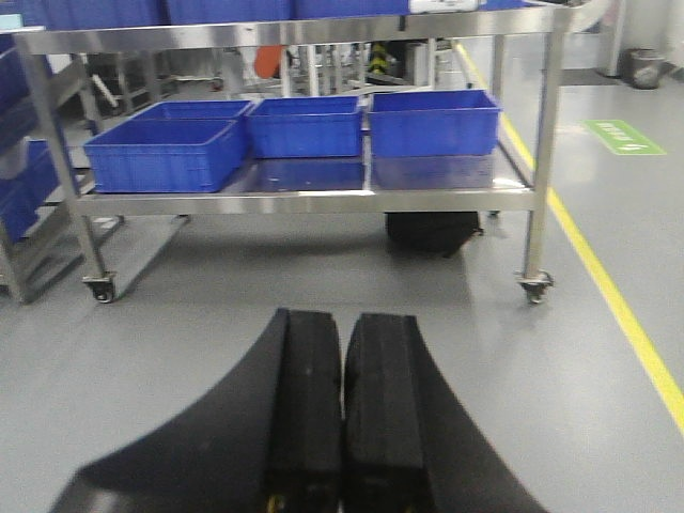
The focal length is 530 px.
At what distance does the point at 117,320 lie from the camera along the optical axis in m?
1.742

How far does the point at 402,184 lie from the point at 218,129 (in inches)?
31.27

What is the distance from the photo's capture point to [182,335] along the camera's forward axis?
64.85 inches

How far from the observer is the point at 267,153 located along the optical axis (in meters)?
1.993

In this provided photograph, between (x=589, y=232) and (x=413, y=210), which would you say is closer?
(x=413, y=210)

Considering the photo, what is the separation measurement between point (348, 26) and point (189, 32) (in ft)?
1.412

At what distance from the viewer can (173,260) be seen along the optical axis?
2093 mm

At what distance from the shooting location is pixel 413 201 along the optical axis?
158.8 centimetres

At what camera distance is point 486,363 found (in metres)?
1.451

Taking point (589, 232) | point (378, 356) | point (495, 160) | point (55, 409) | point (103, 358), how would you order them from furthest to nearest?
point (589, 232)
point (495, 160)
point (103, 358)
point (55, 409)
point (378, 356)

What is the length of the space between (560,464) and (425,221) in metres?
1.003

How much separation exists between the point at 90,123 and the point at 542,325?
6.631ft

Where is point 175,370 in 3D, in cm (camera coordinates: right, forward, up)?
(-44.7, 149.3, -39.4)

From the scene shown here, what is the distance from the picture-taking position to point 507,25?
1348 mm

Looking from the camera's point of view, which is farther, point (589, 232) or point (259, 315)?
point (589, 232)

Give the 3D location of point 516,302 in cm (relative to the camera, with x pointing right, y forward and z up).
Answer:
(58.9, 170.0, -23.0)

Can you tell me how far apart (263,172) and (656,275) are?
139.7 centimetres

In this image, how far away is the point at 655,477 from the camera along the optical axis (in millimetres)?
1108

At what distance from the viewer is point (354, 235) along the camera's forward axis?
220.2cm

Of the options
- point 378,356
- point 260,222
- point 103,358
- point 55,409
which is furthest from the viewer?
point 260,222

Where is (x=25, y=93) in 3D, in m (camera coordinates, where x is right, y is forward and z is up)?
(-1.196, 2.046, 0.534)

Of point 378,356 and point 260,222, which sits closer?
point 378,356

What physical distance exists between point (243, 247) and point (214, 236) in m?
0.180
